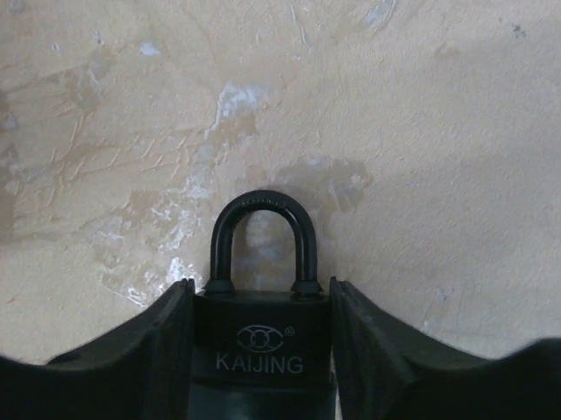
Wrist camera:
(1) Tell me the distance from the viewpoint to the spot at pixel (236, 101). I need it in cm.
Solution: 16.2 cm.
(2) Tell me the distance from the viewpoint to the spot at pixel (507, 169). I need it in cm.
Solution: 15.1 cm.
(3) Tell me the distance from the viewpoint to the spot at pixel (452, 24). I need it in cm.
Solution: 15.3 cm.
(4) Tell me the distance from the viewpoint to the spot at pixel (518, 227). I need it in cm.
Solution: 15.0 cm.
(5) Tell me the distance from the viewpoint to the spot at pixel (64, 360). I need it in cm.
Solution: 6.9 cm.
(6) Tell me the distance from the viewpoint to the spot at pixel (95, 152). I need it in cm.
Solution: 16.9 cm.
